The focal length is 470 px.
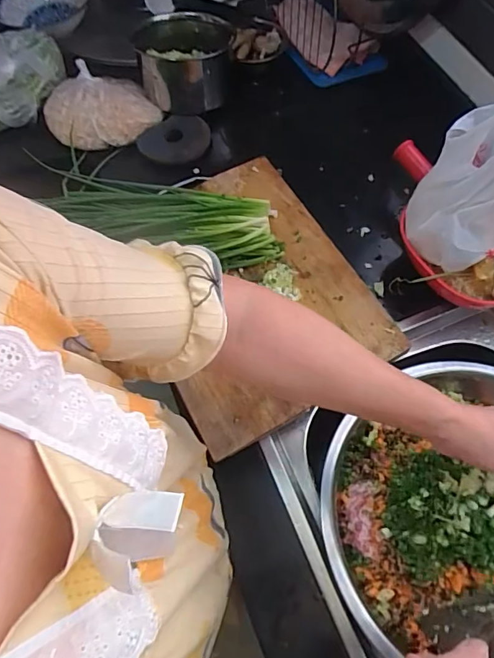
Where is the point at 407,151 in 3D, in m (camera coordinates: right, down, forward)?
(0.230, -0.254, 0.650)

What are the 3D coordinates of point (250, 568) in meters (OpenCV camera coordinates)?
(0.006, 0.268, 0.539)

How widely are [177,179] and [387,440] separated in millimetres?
510

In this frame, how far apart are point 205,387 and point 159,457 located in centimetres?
26.1

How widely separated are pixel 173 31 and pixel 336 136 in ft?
1.143

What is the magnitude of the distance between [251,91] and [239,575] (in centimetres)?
80.6

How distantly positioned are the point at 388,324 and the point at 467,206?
176 mm

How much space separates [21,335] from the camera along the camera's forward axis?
0.803 feet

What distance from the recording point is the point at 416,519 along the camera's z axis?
50.4 centimetres

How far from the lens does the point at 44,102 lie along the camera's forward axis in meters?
0.831

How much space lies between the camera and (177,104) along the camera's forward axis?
94.8cm

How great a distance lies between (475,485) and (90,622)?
1.293 ft

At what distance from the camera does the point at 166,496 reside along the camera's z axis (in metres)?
0.269

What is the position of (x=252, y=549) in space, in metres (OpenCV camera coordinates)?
(0.009, 0.252, 0.550)

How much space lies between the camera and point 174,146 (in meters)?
0.787

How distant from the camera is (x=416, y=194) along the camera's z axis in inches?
23.76

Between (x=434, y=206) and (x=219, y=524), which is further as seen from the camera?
(x=434, y=206)

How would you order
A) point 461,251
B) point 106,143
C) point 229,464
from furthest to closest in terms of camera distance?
point 106,143, point 229,464, point 461,251

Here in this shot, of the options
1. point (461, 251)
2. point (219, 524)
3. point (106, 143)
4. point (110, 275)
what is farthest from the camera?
point (106, 143)

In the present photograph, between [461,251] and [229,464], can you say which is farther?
[229,464]

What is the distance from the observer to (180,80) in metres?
0.909

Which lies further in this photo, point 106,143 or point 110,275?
point 106,143

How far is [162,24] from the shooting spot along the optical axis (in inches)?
33.21
